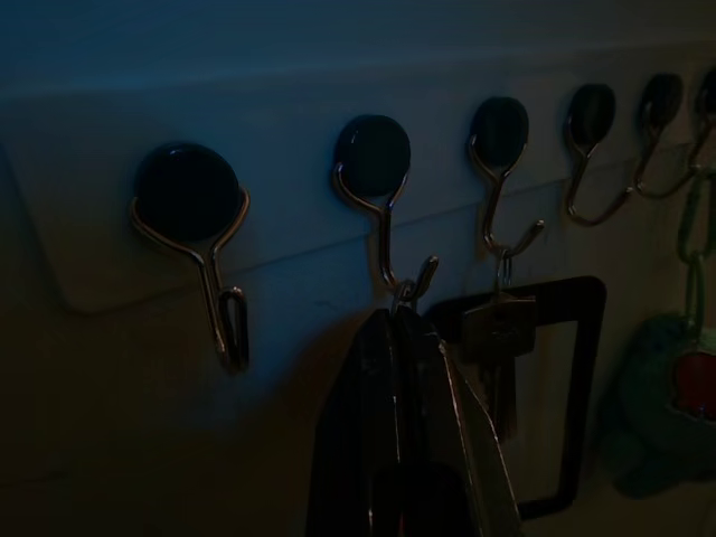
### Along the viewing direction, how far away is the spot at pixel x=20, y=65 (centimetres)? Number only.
7.5

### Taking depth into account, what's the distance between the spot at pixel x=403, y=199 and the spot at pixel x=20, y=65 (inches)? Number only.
3.3

